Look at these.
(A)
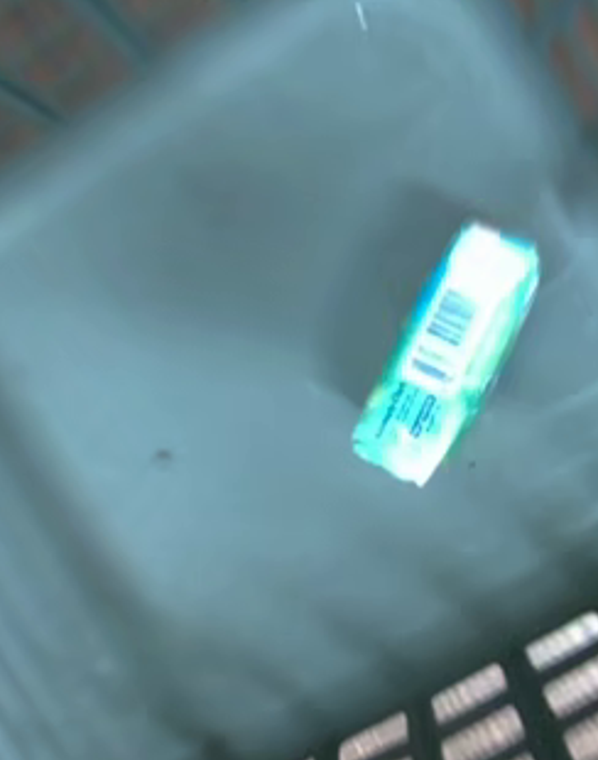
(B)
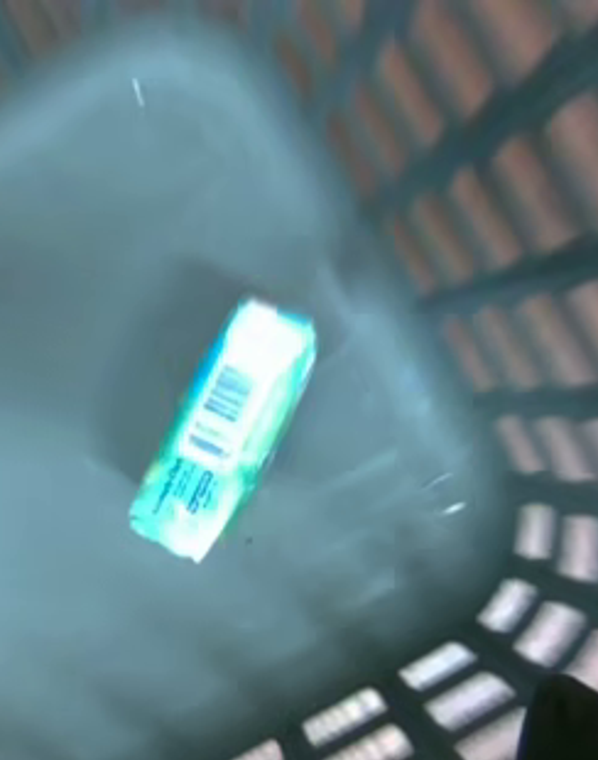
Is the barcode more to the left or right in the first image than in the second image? right
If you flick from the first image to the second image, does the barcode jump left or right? left
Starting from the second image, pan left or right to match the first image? left
